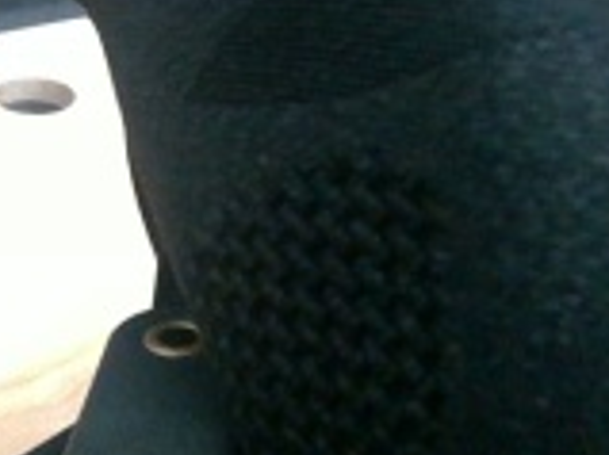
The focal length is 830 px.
Measured from the camera, point column 181, row 380 is 77 millimeters away.
Looking at point column 181, row 372 and the dark fabric @ column 580, row 162, what sits nearer the lens is the dark fabric @ column 580, row 162.
The depth of point column 151, row 326 minus the depth of point column 361, row 372 comes out to 20 millimeters.
The estimated distance from the dark fabric @ column 580, row 162 to point column 181, row 380 is 40 millimeters.
The z-distance from the camera to point column 281, row 411 is 68 millimeters.
From the lens, point column 587, row 315 is about 59 millimeters away.
Point column 580, row 17 sits 66 millimeters from the camera.
